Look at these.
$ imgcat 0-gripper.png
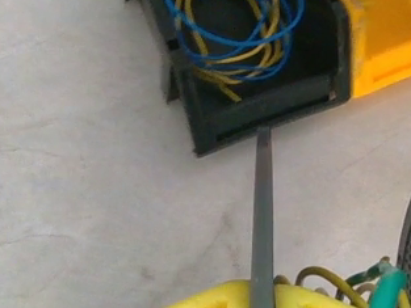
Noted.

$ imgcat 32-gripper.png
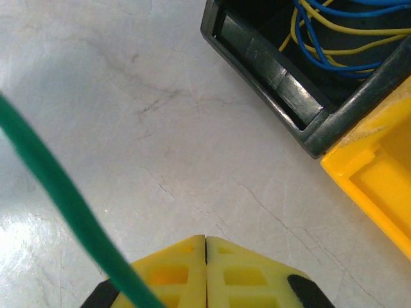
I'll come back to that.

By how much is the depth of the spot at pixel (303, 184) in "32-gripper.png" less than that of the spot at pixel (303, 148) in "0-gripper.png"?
8.6 inches
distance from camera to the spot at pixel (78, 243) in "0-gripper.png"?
13.5 inches
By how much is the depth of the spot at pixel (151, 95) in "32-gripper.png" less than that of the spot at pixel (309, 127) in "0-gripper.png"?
6.5 inches
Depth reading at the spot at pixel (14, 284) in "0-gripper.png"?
13.1 inches
